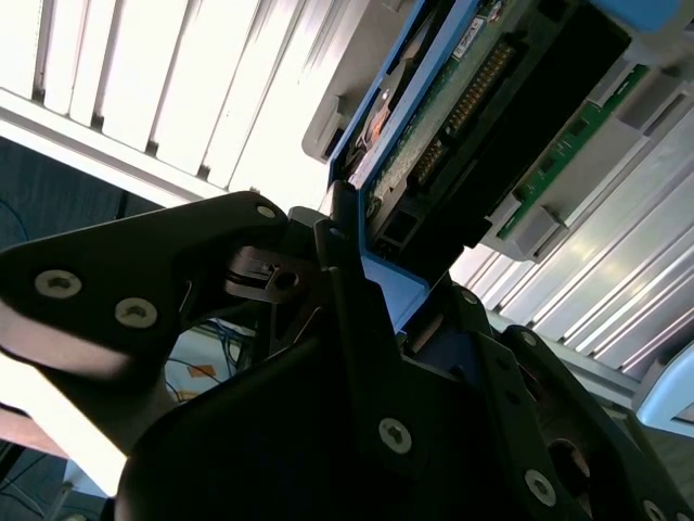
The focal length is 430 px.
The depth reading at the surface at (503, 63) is 10.3 cm.
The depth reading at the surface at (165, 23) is 26.8 cm.
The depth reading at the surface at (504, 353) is 10.0 cm.
